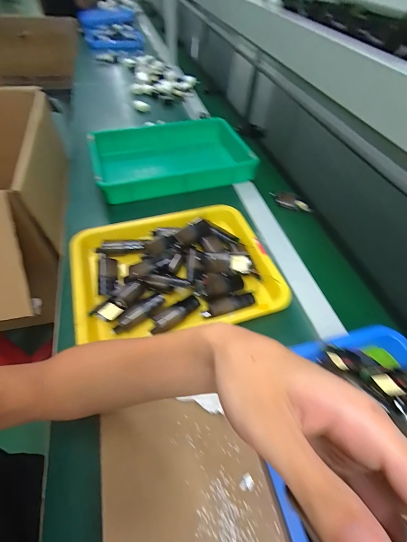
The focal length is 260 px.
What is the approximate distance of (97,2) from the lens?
180.1 cm

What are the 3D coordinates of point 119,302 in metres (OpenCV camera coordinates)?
(-0.129, 0.049, 0.405)

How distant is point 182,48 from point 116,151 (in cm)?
95.6

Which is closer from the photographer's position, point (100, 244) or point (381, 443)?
point (381, 443)

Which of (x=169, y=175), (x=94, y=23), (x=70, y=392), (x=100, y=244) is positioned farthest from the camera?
(x=94, y=23)

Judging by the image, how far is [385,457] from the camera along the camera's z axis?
0.110 m

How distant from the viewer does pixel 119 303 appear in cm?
40.5

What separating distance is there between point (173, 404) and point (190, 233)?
29.1 cm

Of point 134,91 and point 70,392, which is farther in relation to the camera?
point 134,91

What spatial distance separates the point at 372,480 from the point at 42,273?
0.567m

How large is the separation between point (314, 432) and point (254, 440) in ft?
0.104

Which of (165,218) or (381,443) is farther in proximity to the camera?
(165,218)

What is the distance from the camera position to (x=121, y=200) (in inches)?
23.40

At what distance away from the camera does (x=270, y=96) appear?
1512 mm

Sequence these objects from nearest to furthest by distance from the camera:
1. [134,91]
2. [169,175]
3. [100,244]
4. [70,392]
[70,392] < [100,244] < [169,175] < [134,91]

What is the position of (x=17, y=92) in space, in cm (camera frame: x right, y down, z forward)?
(-42.0, -40.4, 59.6)

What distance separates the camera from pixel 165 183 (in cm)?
59.0

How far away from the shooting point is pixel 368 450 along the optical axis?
0.375 feet

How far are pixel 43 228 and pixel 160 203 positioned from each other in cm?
26.8

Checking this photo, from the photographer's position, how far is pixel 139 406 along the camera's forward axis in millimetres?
338

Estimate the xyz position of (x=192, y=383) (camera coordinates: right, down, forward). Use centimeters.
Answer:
(-0.9, 8.7, 20.2)

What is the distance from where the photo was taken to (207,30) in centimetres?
216.5

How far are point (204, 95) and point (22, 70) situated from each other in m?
1.275
